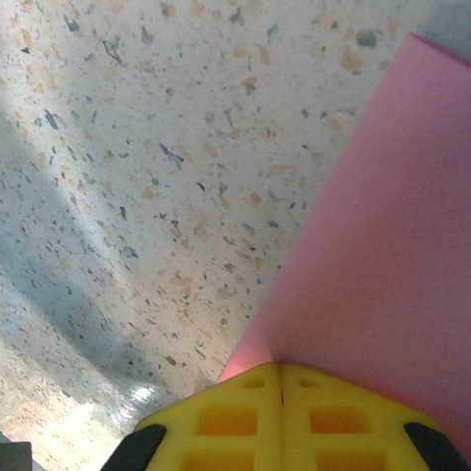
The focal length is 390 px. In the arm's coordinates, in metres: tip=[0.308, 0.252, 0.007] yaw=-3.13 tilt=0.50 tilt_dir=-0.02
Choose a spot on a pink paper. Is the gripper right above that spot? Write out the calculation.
Pink paper: at (432, 287)
Going straight down, the gripper lands at: (283, 382)
Gap right in the image: about 0.029 m
Gap up in the image: about 0.037 m
Image right, in the arm's axes = (cos(yaw), sin(yaw)) = (cos(-3.13), sin(-3.13)) = (-1.000, -0.012)
Image up, in the arm's axes = (-sin(yaw), cos(yaw)) = (0.012, -1.000)
Move = gap right * image right + gap up * image up = 0.029 * (-1.000, -0.012) + 0.037 * (0.012, -1.000) = (-0.029, -0.037) m
New position = tip + move = (0.308, 0.252) + (-0.029, -0.037) = (0.279, 0.215) m
Length of the move = sqrt((-0.029)^2 + (-0.037)^2) = 0.047 m
Lined up (within 0.02 m)? 0.047 >= 0.02, so no
